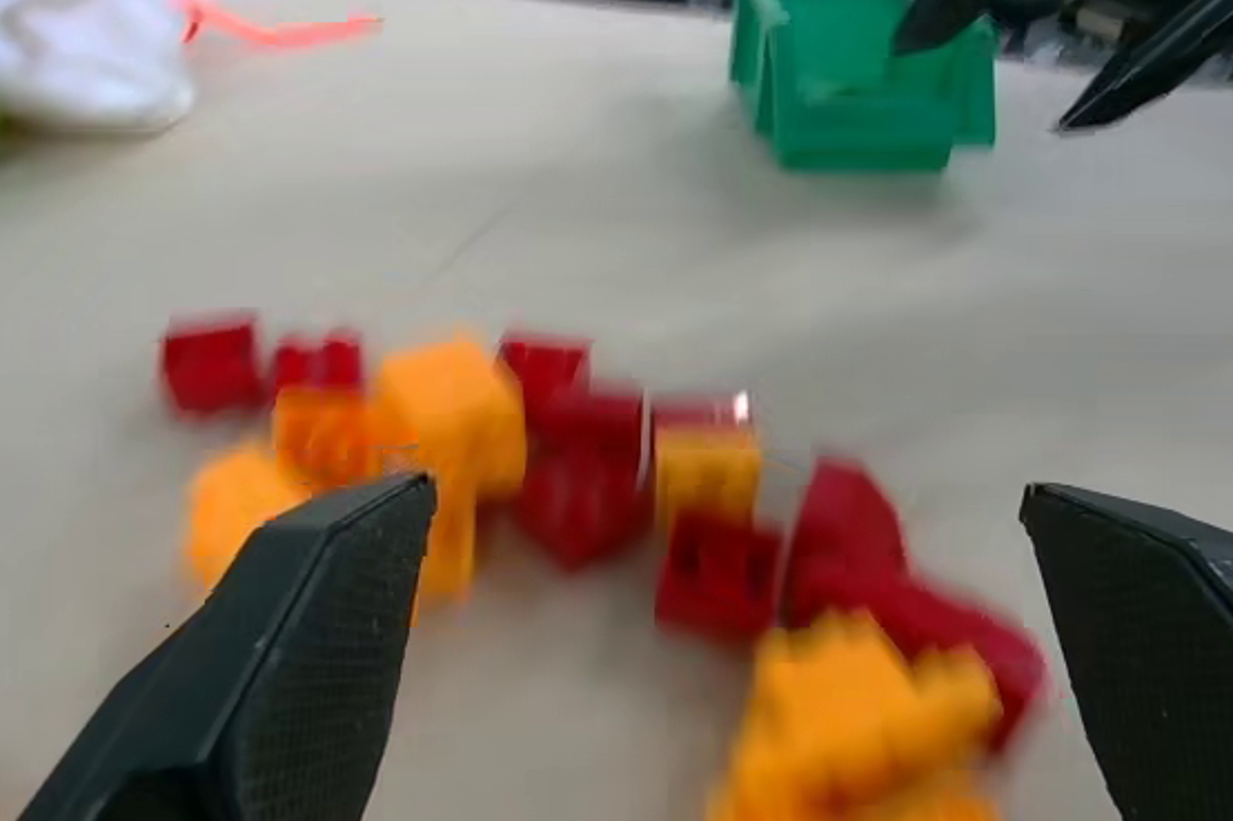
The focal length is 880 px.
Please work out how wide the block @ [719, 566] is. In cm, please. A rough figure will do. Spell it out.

three centimetres

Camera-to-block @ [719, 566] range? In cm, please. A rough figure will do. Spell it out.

twenty-three centimetres

